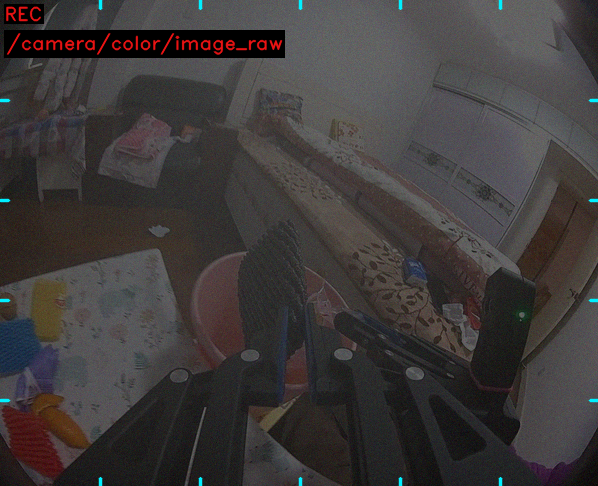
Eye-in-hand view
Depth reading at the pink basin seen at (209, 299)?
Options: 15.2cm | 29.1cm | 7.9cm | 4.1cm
29.1cm

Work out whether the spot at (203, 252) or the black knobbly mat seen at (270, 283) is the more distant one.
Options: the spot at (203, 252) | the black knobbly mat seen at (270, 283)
the spot at (203, 252)

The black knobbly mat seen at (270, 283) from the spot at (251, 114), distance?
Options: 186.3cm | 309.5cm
186.3cm

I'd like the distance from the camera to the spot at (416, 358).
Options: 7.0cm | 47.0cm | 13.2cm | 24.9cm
13.2cm

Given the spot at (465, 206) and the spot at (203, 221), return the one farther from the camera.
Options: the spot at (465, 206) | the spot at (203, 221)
the spot at (465, 206)

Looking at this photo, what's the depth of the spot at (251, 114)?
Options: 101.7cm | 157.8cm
157.8cm

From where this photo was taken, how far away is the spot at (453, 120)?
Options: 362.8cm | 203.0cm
203.0cm

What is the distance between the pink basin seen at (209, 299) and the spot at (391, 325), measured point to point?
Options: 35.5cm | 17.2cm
35.5cm

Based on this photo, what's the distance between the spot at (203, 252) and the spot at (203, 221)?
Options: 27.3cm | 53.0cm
27.3cm

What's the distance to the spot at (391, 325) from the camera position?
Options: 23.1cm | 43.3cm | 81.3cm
43.3cm

